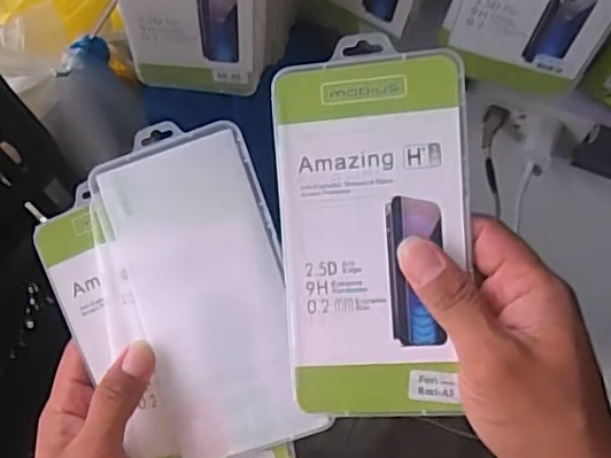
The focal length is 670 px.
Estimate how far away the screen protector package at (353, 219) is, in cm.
32.9
